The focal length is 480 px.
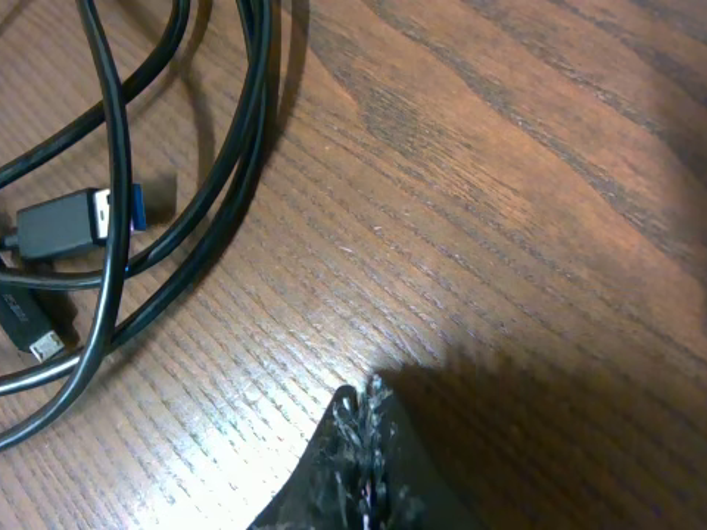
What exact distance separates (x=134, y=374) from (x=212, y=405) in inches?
0.91

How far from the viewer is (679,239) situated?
0.295ft

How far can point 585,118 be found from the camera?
0.099 m

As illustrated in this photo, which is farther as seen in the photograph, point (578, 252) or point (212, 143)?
point (212, 143)

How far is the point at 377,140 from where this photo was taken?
110 mm

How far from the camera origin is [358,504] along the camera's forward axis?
0.061 meters

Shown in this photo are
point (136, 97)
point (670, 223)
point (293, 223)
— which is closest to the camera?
point (670, 223)

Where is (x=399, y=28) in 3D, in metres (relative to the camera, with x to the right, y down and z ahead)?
(0.011, -0.057, 0.114)

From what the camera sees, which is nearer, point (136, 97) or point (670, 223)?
point (670, 223)

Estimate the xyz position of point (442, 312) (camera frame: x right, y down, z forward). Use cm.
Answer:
(1.9, 1.0, 10.0)

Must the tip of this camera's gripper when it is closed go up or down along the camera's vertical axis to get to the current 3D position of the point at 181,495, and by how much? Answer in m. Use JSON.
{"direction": "down", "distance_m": 0.018}

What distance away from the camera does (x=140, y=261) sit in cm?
11.0

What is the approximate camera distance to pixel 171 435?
11.1 cm

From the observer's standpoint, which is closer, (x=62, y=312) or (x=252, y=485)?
(x=252, y=485)

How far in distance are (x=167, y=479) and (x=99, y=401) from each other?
0.089ft

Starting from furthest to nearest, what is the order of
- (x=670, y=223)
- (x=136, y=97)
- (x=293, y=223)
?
(x=136, y=97) → (x=293, y=223) → (x=670, y=223)

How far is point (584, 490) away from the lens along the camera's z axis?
0.286 ft

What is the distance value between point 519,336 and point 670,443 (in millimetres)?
31

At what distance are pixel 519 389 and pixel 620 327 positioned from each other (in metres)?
0.022

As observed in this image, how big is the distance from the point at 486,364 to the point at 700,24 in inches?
3.21

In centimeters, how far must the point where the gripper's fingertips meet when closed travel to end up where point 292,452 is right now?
1.6

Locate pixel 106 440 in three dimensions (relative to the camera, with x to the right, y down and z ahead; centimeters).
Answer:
(-6.0, 4.3, 11.6)

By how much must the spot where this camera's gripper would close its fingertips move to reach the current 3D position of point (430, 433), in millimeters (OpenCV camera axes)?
(16, -1, 1)

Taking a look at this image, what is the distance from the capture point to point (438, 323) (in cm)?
9.9

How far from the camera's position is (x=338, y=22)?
4.69 inches

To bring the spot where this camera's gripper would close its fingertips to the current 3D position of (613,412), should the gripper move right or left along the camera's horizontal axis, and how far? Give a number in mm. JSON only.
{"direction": "right", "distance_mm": 48}

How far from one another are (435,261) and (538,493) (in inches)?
1.92
